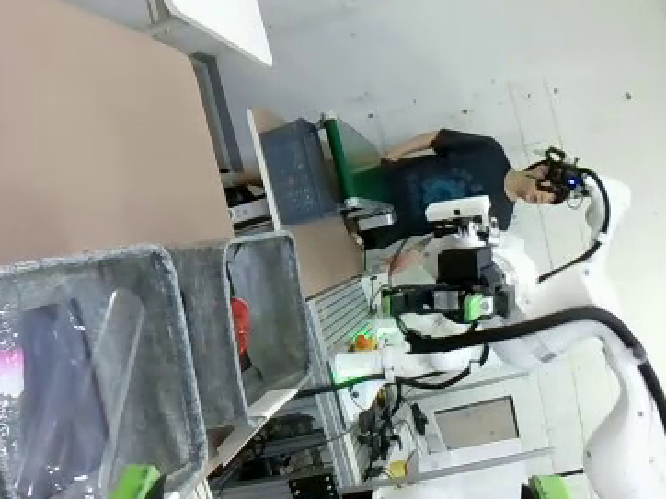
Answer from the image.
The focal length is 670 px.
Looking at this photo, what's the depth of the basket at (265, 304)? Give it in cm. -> 111 cm
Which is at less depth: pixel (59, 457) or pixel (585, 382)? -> pixel (59, 457)
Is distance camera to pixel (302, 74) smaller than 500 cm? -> yep
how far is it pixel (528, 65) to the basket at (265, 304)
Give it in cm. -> 287 cm
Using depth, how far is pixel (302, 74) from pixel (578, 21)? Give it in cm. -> 158 cm
